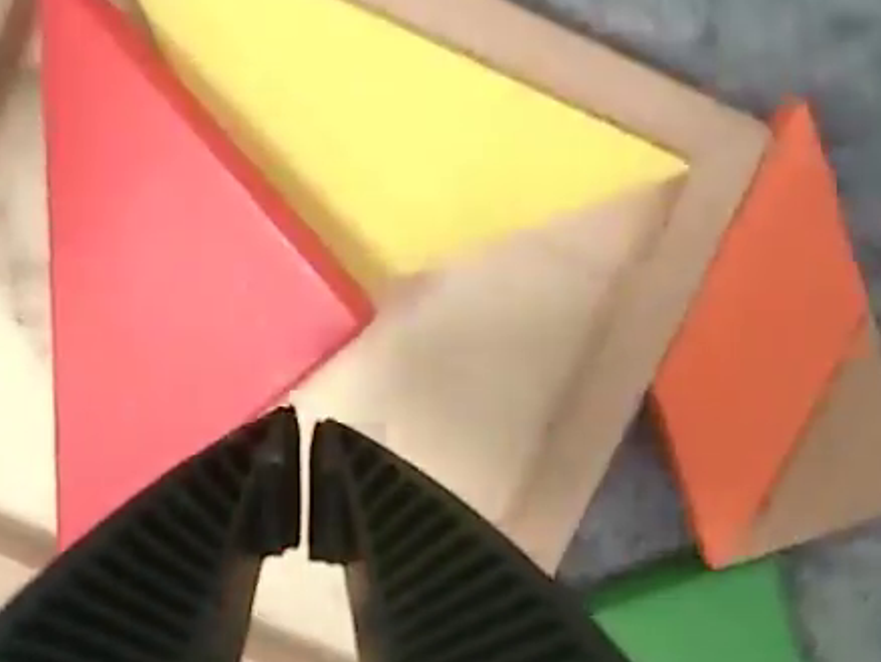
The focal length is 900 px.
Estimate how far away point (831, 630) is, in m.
0.16
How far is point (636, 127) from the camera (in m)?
0.14
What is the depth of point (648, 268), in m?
0.14
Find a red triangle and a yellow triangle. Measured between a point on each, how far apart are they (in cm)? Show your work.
Red triangle: pixel (163, 294), depth ≈ 13.5 cm
Yellow triangle: pixel (375, 115), depth ≈ 13.7 cm
Offset across the image ≈ 4.2 cm
Depth offset = 13.7 − 13.5 = 0.2 cm
Straight-line distance = √(offset across the image² + depth offset²) = √(4.2² + 0.2²) = 4.2 cm
